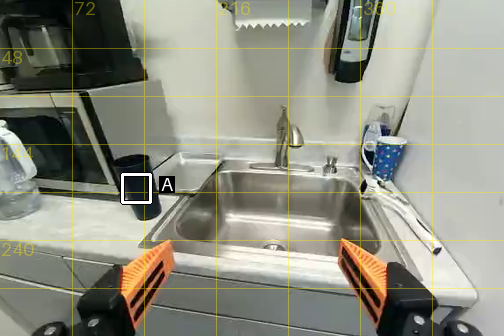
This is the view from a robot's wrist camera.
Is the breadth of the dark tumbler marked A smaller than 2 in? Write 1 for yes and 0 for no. 0
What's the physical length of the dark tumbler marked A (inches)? 6.7 in
